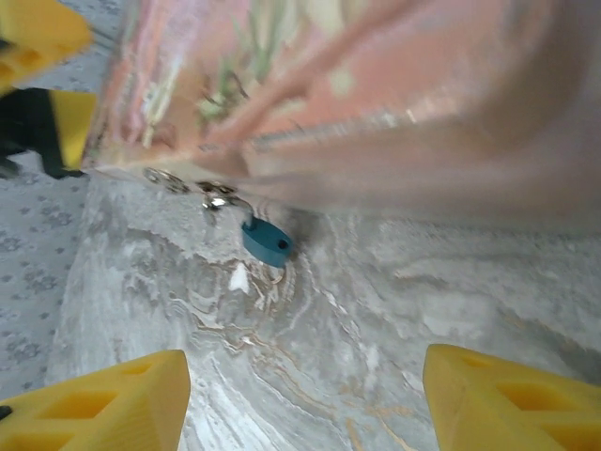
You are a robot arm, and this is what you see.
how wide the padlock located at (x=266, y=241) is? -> 2.4cm, roughly.
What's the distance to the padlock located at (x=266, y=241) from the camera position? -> 16.9cm or so.
